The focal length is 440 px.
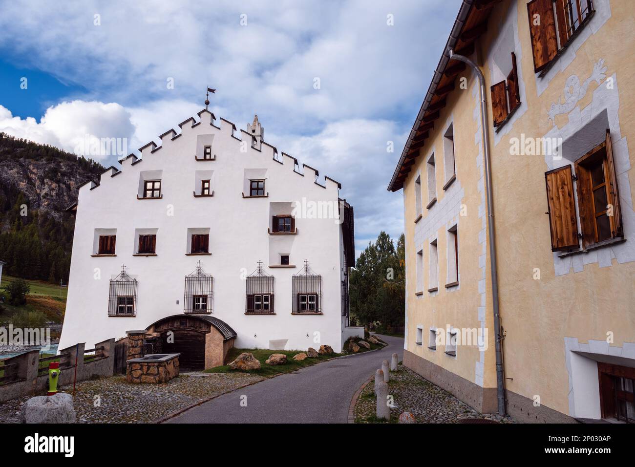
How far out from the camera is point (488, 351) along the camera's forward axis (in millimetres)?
8695

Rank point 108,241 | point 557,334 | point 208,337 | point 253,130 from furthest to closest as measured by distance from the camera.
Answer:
point 253,130 > point 108,241 > point 208,337 > point 557,334

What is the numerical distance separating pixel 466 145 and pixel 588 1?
4789 millimetres

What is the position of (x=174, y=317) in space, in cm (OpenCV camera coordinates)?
(-700, 410, 2167)

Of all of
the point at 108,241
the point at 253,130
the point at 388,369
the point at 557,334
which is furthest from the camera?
the point at 253,130

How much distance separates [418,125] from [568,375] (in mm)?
8944

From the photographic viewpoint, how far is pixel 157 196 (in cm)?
2752

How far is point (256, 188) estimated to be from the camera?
27078 millimetres

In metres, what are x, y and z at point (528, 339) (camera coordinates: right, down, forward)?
(3.47, 1.74, 7.28)

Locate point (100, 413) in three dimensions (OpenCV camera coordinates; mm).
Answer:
(-4830, 4015, 9844)

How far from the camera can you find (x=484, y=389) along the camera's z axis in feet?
28.0

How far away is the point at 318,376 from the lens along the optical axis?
648 inches

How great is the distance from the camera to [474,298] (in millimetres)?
9727

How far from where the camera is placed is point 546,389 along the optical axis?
663 centimetres

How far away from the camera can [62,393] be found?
7586mm

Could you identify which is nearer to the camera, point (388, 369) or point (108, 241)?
point (388, 369)

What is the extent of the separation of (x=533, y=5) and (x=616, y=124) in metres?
2.99

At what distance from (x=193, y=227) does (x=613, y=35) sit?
24.1 m

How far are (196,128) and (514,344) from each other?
80.3 ft

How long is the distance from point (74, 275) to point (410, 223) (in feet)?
67.9

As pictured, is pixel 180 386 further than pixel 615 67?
Yes

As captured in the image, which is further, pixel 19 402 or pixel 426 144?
pixel 426 144

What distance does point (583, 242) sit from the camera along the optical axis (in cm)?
578
